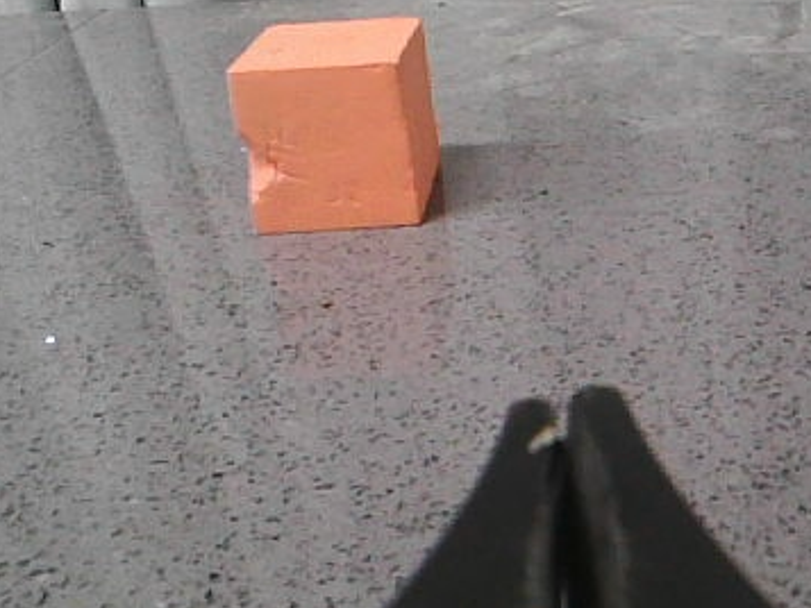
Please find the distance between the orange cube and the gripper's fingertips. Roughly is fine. Around 28cm to the orange cube.
